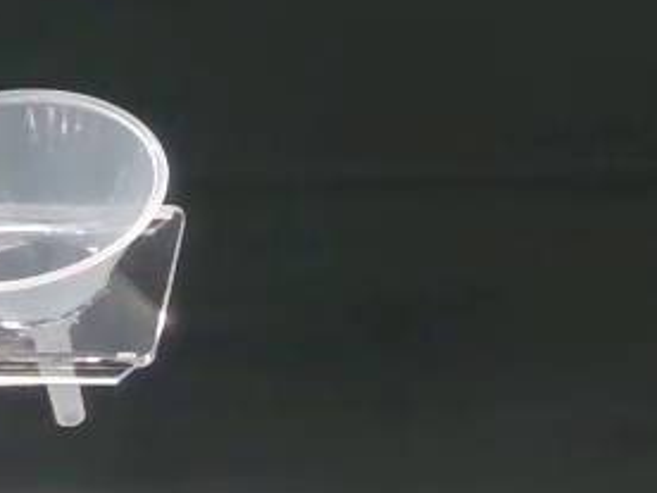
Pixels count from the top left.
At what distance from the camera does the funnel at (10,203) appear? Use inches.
19in
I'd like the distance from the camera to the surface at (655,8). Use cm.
92cm
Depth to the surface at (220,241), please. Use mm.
765mm
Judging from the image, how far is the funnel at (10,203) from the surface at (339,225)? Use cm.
30cm
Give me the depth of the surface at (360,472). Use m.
0.64m
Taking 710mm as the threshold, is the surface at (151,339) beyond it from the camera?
no
